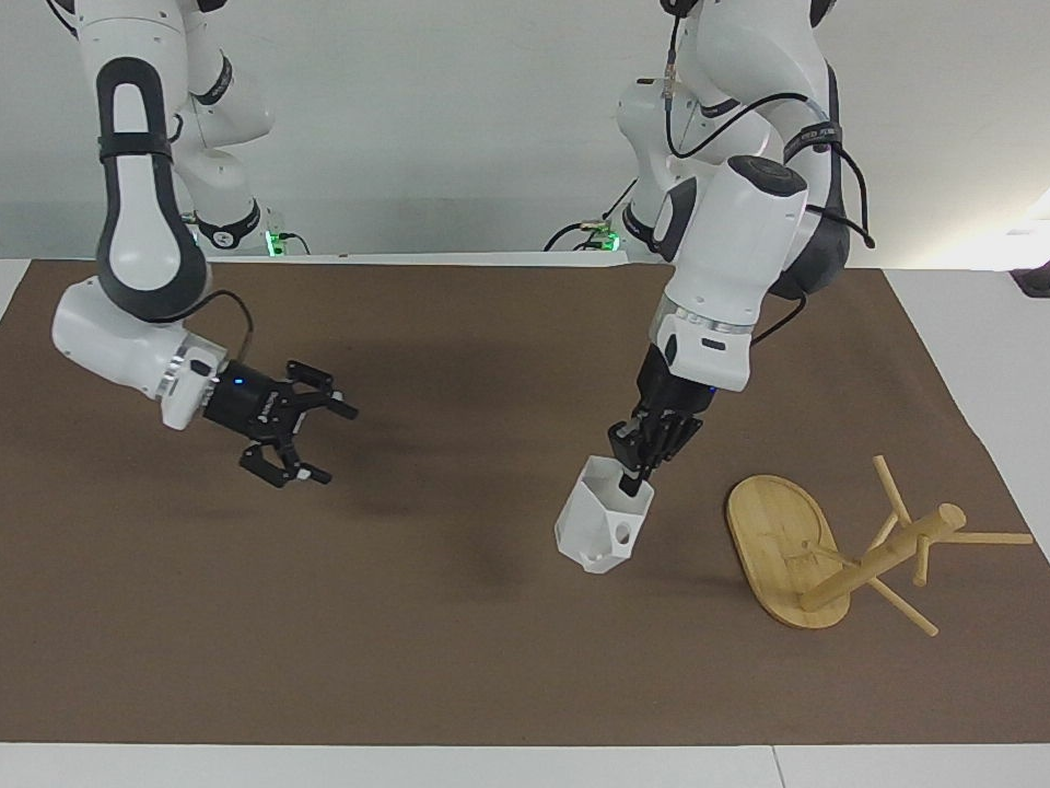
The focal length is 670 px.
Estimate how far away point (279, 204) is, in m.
1.87
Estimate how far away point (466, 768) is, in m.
0.77
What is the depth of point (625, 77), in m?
1.61
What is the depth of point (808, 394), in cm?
108.3
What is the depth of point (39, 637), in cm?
84.4
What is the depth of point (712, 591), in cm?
89.2
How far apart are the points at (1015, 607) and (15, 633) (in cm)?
130.4
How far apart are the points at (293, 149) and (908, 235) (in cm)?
182.5
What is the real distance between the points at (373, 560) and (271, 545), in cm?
14.2
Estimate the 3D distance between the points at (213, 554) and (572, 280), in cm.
76.5
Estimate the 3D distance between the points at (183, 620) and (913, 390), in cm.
116.5
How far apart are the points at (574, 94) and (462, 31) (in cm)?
32.0
